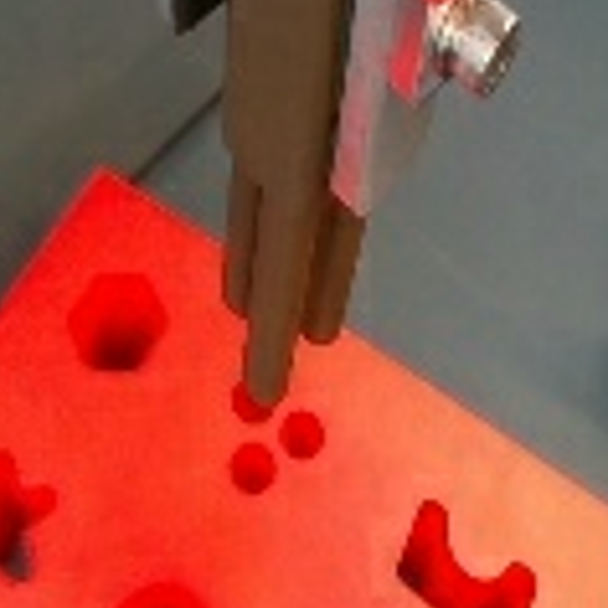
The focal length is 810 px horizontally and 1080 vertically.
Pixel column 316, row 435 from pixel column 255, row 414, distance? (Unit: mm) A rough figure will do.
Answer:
23mm
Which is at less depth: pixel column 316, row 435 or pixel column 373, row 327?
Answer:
Pixel column 316, row 435
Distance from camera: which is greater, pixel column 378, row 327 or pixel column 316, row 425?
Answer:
Pixel column 378, row 327
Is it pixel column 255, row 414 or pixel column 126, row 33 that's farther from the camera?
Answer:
Pixel column 126, row 33
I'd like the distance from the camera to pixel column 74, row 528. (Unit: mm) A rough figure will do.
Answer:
269mm
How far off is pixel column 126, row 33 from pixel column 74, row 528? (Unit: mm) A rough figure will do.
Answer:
191mm
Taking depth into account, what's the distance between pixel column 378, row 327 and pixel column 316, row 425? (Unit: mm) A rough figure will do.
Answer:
85mm
